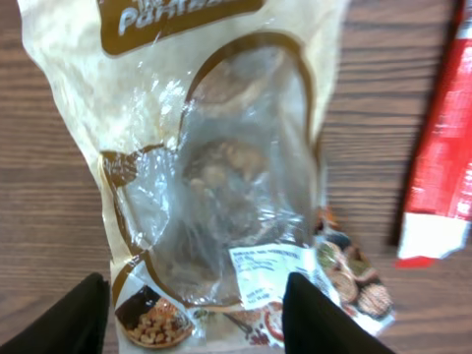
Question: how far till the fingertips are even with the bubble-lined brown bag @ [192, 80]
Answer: To be level with the bubble-lined brown bag @ [192, 80], the gripper must still advance 7.5 cm.

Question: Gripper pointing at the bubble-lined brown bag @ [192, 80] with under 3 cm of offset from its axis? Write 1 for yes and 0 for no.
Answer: 0

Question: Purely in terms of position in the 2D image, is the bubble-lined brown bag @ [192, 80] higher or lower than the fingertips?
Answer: The bubble-lined brown bag @ [192, 80] is higher in the 2D image.

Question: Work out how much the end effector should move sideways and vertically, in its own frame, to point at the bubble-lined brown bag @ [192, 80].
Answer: To center the bubble-lined brown bag @ [192, 80] on the tool axis, the gripper moves 0.1 cm to the right and 4.9 cm up.

